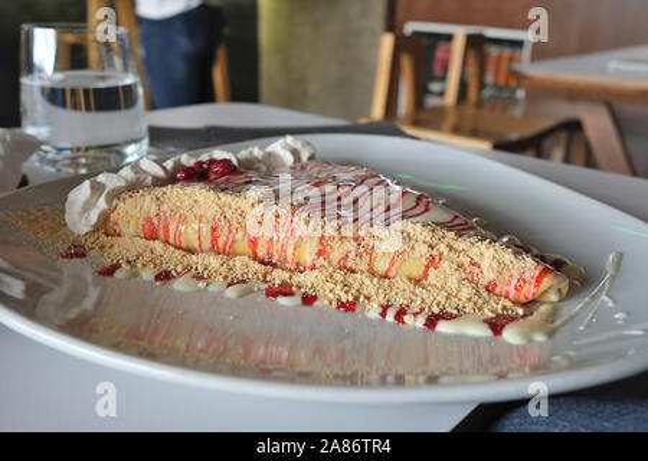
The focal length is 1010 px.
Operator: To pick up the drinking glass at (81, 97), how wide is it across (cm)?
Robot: 7.3 centimeters
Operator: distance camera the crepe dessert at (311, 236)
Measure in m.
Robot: 0.466 meters
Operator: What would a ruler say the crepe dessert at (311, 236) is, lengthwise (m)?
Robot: 0.235 meters
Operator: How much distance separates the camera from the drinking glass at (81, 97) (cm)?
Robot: 58.0 centimeters
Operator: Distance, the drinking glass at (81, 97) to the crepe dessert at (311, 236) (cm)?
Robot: 19.2 centimeters
